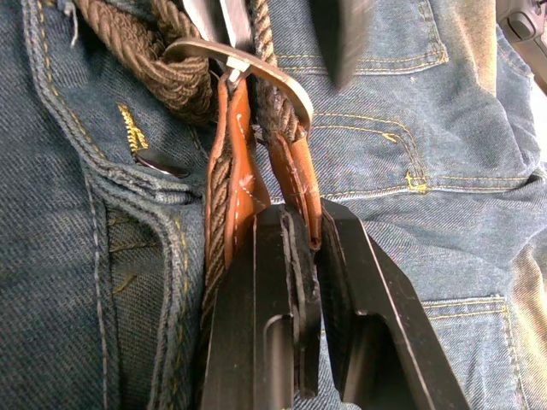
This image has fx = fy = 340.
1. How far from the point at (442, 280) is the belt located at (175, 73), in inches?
Around 7.2 inches, point to point.
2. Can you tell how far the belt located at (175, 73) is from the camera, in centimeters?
Somewhere near 9.4 centimeters.
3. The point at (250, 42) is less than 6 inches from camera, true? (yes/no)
yes
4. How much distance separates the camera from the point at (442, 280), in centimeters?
Somewhere near 19.6 centimeters.
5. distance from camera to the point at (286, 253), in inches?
That's 2.8 inches.
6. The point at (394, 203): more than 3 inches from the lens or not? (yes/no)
yes
